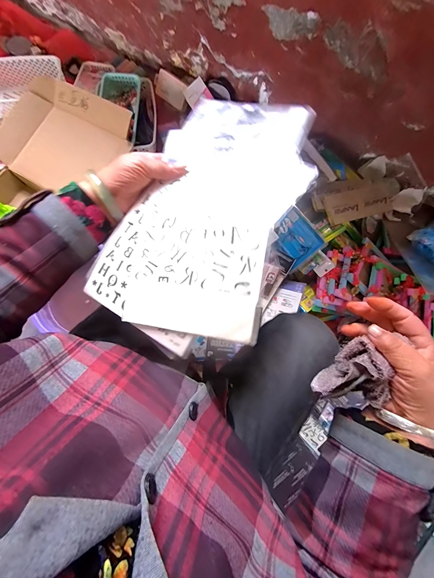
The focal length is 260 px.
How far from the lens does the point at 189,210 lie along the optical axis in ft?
1.039

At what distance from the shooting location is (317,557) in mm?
250

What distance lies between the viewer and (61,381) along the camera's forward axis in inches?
8.43

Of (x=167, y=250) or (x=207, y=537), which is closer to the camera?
(x=207, y=537)

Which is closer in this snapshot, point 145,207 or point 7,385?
point 7,385

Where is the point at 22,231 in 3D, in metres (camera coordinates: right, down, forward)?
(-0.218, -0.065, 0.288)

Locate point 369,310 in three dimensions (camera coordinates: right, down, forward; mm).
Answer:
(173, 24, 291)

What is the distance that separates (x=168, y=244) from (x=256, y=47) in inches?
30.74

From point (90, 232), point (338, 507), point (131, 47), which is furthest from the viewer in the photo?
point (131, 47)

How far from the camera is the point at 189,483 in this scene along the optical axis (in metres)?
0.213

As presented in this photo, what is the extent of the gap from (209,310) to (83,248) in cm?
18.0

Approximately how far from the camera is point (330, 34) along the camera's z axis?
24.33 inches

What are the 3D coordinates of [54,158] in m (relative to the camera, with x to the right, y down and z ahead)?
(-0.569, -0.457, 0.901)

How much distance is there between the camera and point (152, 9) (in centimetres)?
79.5

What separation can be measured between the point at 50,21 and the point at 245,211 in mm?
1446

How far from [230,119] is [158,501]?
43.2 centimetres

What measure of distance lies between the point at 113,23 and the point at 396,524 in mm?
1501

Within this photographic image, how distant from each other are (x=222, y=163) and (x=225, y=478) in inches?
13.71

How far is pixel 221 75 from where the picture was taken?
34.06 inches

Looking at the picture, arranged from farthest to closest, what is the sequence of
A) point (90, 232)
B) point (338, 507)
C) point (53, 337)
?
point (90, 232) → point (338, 507) → point (53, 337)

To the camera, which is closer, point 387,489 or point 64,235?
point 387,489

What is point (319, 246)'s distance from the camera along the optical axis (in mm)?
725

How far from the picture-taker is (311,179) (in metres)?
0.292
